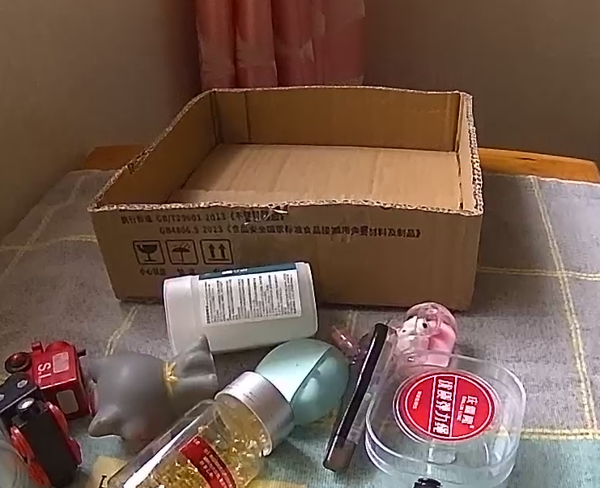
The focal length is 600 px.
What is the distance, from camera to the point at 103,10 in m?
0.681

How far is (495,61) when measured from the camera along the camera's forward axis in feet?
4.661

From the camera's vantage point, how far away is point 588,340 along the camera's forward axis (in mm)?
355

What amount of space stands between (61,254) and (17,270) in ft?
0.140

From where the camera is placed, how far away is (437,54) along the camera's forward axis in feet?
4.761

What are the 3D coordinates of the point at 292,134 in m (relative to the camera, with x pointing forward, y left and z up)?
(0.596, 0.009, 0.109)

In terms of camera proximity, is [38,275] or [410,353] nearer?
[410,353]

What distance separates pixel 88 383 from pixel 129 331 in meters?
0.053

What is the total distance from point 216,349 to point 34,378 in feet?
0.375

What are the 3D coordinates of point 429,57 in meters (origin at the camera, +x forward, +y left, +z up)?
(1.458, -0.310, 0.480)

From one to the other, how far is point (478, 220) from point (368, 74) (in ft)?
4.106

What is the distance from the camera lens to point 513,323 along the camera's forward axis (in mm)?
374

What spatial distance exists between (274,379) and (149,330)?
0.395 feet

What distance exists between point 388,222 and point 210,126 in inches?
11.58

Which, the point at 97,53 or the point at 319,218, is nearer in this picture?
the point at 319,218

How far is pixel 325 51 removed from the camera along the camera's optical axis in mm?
1134

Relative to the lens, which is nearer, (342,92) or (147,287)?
(147,287)

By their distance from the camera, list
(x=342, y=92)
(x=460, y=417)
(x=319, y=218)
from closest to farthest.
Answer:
(x=460, y=417), (x=319, y=218), (x=342, y=92)

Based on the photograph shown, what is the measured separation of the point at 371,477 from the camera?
285mm

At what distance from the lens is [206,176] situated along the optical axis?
549mm

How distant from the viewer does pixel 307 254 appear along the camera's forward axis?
377 mm

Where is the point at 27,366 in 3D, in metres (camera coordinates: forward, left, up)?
(0.341, 0.171, -0.068)

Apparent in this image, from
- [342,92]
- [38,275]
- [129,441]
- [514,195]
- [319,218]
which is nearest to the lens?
[129,441]
